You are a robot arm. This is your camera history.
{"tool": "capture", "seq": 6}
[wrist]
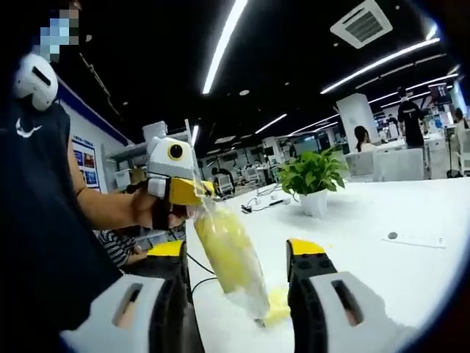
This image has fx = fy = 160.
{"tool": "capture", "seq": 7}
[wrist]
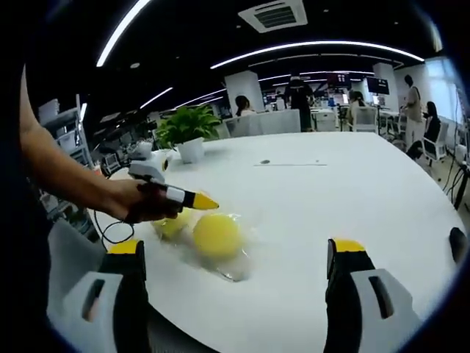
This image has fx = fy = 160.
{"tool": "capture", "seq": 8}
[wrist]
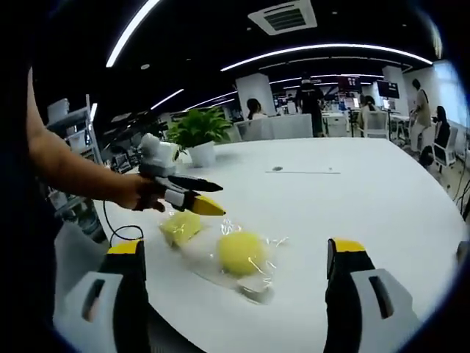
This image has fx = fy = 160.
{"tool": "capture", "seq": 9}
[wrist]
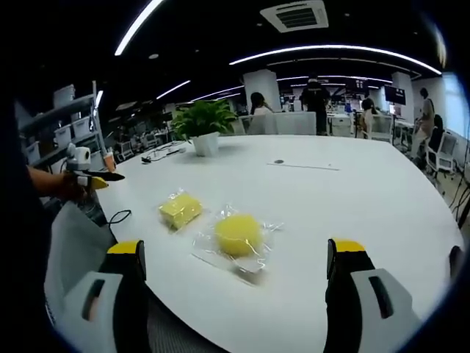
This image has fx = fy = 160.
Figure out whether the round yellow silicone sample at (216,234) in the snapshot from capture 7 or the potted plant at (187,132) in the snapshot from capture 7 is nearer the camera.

The round yellow silicone sample.

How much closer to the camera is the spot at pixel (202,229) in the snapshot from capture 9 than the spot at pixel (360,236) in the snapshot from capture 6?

0.2 feet.

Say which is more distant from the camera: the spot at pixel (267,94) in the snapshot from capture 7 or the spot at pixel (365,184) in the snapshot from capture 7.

The spot at pixel (267,94) in the snapshot from capture 7.

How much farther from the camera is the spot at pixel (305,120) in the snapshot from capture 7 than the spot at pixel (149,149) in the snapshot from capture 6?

7.2 feet.

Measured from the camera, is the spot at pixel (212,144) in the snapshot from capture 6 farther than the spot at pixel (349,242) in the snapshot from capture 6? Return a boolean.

True

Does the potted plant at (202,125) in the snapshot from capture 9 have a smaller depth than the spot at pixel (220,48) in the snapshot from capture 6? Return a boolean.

True

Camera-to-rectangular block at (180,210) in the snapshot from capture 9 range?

Around 1.1 feet.

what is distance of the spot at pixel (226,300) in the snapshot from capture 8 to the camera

Around 0.6 feet.

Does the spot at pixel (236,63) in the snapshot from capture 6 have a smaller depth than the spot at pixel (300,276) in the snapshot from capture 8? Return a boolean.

False

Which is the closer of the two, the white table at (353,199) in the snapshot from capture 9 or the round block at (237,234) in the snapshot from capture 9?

The round block.

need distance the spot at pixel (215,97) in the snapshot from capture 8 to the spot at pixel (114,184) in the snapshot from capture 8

Around 18.6 feet.

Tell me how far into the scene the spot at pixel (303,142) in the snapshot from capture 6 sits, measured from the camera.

Around 17.3 feet.

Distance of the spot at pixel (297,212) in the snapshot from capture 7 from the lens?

Around 1.0 feet.

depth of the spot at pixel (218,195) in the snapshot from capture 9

Around 1.5 feet.

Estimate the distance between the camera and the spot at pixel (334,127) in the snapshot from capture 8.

Around 7.8 feet.

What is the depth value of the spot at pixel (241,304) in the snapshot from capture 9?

Around 0.5 feet.

